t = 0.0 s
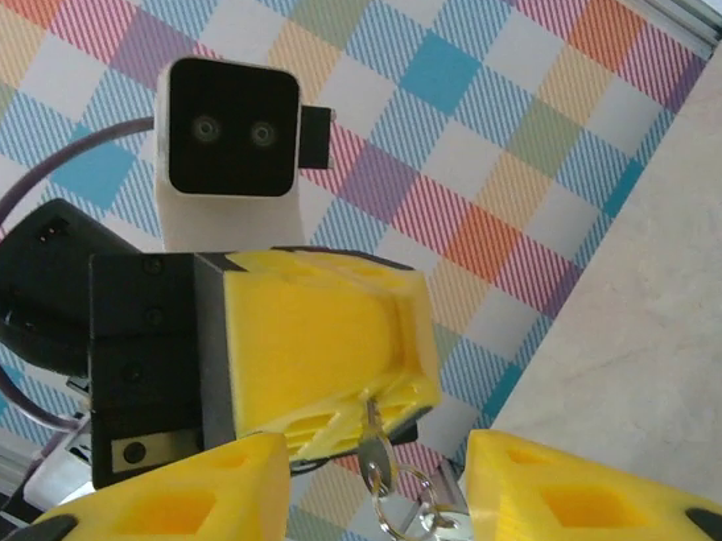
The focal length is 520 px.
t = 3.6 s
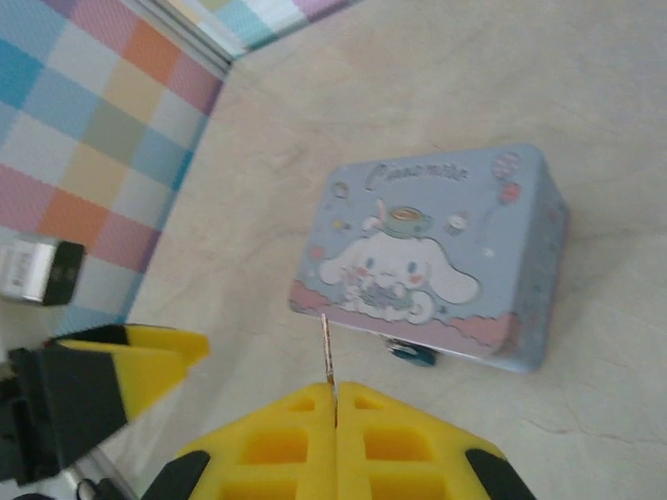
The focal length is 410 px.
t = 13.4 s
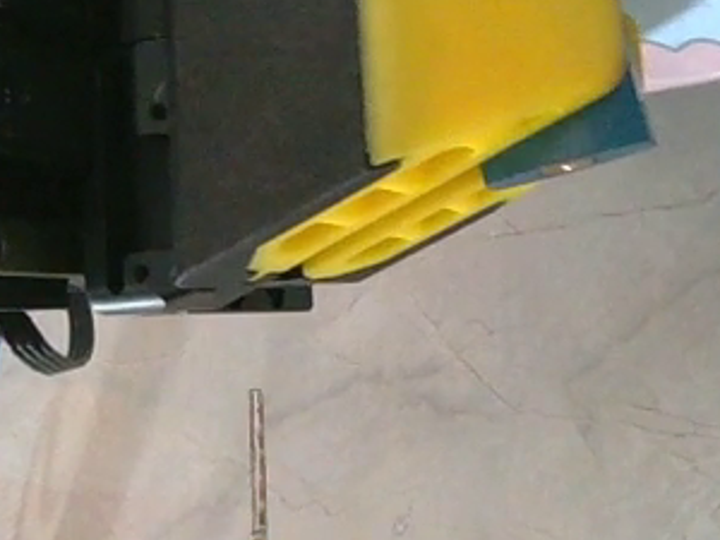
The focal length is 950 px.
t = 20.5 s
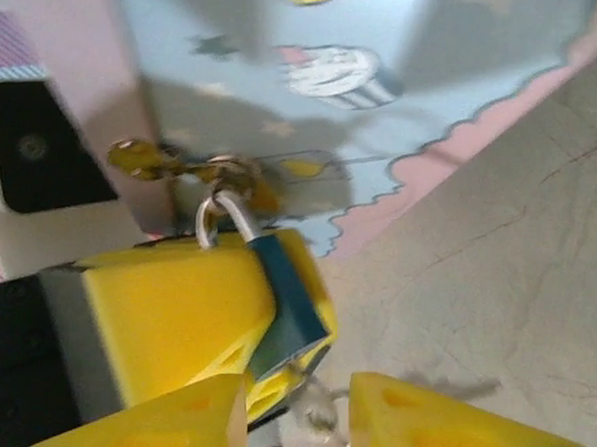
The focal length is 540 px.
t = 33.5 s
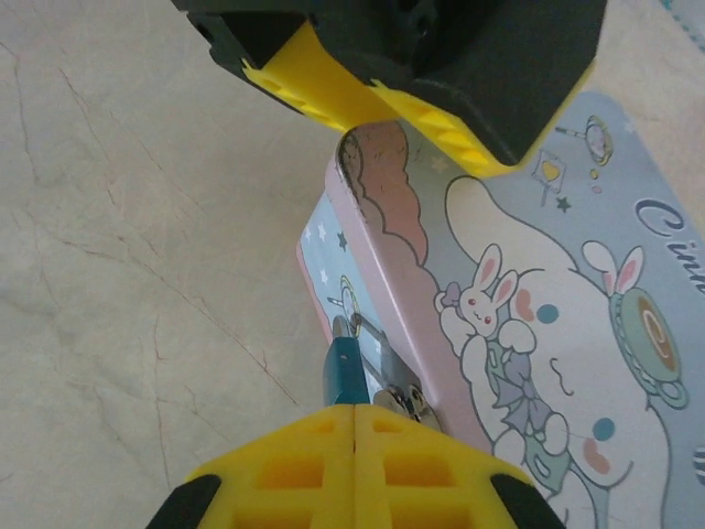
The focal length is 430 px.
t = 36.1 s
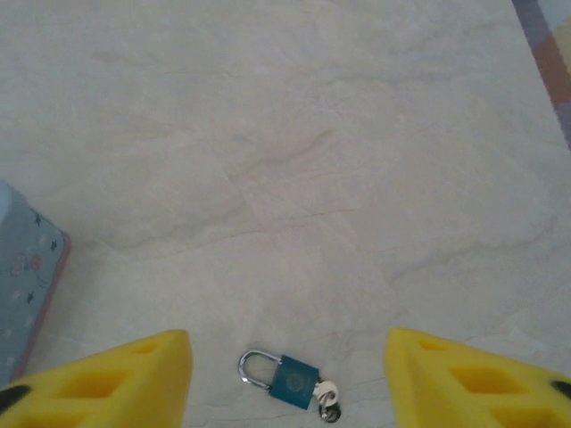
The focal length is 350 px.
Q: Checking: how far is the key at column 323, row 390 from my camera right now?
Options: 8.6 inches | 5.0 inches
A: 8.6 inches
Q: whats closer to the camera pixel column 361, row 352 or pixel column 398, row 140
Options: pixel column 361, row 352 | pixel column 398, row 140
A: pixel column 361, row 352
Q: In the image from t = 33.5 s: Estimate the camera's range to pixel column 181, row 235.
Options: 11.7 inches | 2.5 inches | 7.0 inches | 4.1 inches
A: 7.0 inches
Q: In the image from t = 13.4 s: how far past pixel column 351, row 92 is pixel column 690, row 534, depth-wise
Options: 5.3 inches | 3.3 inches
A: 3.3 inches
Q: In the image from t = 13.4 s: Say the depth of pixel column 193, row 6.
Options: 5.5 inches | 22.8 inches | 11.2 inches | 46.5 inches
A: 5.5 inches
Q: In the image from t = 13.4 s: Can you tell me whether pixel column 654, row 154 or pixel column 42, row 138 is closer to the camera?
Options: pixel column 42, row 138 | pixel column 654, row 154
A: pixel column 42, row 138
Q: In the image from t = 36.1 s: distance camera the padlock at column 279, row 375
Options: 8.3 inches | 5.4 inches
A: 8.3 inches
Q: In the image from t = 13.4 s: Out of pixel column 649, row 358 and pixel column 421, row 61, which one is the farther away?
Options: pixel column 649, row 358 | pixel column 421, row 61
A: pixel column 649, row 358
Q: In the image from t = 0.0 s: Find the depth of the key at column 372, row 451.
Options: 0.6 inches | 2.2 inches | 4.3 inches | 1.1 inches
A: 4.3 inches
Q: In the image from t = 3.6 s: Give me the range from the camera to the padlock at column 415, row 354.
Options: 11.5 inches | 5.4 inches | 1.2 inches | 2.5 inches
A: 11.5 inches
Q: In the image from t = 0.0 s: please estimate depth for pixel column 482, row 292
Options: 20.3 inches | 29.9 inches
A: 29.9 inches
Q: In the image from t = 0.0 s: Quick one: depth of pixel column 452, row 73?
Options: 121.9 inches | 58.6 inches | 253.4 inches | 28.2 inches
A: 28.2 inches
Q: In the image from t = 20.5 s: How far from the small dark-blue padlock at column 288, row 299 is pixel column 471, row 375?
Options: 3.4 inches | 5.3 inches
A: 5.3 inches
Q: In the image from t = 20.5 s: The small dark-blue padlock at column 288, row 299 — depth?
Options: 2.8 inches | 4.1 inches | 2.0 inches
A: 4.1 inches
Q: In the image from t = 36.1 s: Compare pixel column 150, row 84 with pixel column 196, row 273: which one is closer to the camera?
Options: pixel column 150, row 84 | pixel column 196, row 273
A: pixel column 196, row 273
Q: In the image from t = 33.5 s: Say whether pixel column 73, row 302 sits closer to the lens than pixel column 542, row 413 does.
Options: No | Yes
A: No
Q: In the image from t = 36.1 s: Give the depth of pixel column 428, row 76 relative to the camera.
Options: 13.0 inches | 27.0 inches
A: 13.0 inches
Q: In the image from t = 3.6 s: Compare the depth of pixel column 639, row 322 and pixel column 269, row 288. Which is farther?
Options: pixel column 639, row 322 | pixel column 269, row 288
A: pixel column 269, row 288
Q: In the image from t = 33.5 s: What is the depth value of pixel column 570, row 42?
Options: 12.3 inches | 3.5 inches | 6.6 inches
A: 3.5 inches
